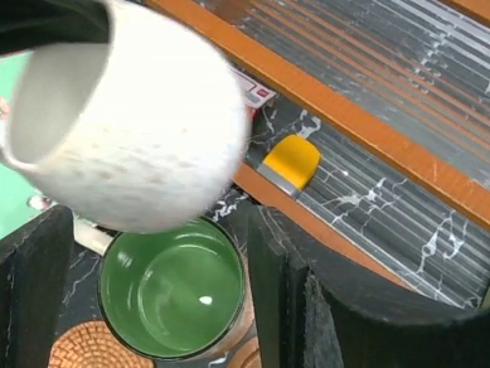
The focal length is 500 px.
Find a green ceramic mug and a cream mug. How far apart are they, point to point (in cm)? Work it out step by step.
Green ceramic mug: pixel (175, 299), depth: about 43.3 cm
Cream mug: pixel (127, 129), depth: about 17.6 cm
Offset in the image plane: about 13.4 cm
Depth offset = 43.3 - 17.6 = 25.7 cm
Distance = sqrt(offset in the image plane^2 + depth offset^2) = sqrt(13.4^2 + 25.7^2) = 29.0 cm
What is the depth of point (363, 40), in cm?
34.8
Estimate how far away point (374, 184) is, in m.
0.460
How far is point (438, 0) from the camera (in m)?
0.346
